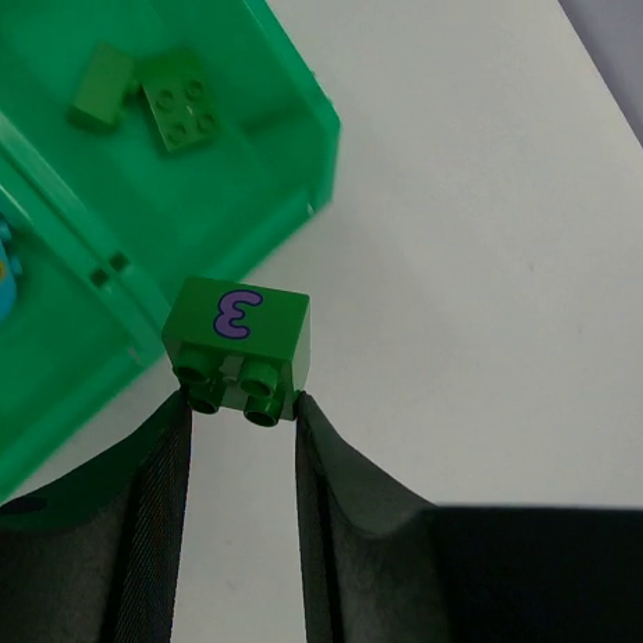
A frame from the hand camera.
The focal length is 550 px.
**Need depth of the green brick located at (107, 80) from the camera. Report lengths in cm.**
25.6 cm.

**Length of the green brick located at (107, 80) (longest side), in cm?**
3.9 cm.

